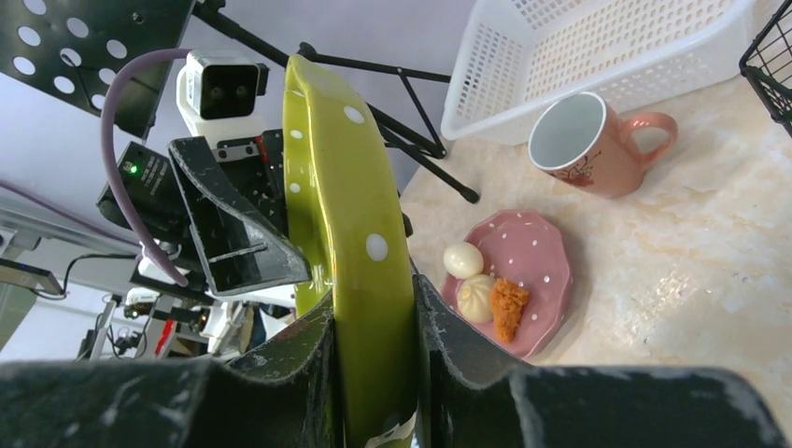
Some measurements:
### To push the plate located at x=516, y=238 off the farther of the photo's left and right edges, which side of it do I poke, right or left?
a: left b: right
b: right

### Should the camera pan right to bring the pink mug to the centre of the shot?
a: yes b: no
a: yes

